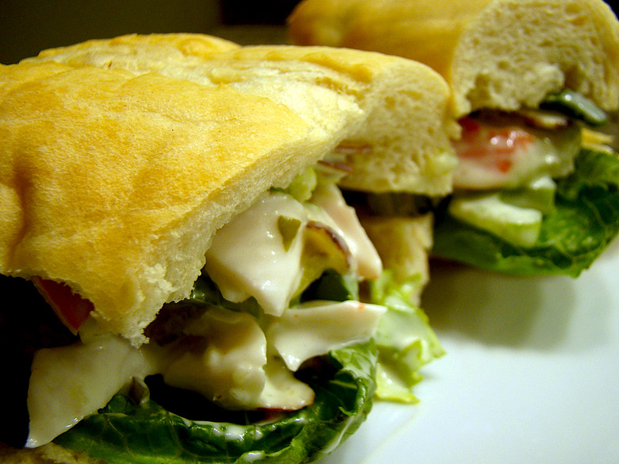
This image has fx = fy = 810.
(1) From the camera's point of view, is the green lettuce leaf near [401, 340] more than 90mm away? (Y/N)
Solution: Y.
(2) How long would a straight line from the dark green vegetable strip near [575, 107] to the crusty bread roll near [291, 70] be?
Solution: Around 91mm.
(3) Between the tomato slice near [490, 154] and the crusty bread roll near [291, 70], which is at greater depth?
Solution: The tomato slice.
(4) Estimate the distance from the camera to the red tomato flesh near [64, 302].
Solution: Around 155mm.
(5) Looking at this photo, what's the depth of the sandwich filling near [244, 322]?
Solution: Around 173mm.
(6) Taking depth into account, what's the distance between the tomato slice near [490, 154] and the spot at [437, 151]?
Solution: Around 21mm.
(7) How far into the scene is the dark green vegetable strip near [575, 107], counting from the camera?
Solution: Around 233mm.
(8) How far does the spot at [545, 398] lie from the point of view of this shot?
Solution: Around 198mm.
